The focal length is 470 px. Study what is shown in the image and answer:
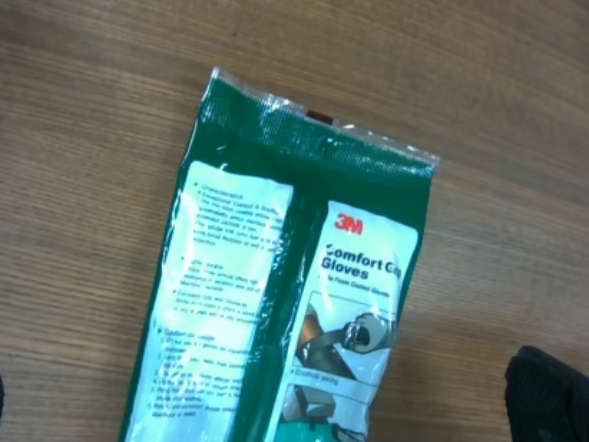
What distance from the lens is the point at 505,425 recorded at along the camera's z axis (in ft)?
0.290

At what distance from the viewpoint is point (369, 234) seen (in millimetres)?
244

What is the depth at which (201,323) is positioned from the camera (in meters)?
0.211

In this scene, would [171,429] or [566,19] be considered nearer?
[171,429]

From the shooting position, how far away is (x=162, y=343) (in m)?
0.204

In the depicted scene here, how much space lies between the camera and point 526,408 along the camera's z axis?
0.083 metres

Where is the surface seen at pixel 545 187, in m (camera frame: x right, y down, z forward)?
(0.164, -0.022, 0.314)

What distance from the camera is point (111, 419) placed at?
20.9cm

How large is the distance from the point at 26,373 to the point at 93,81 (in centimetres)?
13.5

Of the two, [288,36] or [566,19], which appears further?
[566,19]

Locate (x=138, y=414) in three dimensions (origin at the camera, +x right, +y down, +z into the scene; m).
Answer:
(-0.068, 0.084, 0.199)

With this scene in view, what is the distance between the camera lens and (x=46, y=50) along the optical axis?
7.90 inches

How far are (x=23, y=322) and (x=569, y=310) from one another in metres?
0.326

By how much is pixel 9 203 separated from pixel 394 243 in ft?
0.613

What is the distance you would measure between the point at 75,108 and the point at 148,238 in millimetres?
69

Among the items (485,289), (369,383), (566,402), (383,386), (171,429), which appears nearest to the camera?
(566,402)

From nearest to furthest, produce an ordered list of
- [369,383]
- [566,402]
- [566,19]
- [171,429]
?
[566,402], [171,429], [369,383], [566,19]

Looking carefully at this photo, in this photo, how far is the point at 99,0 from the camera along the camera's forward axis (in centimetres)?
21.0

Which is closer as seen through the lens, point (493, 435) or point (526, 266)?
point (493, 435)

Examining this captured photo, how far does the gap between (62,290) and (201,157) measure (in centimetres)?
8.7

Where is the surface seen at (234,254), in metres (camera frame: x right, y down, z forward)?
(-0.029, 0.016, 0.219)

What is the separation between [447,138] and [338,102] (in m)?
0.075

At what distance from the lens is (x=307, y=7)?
25.1 cm
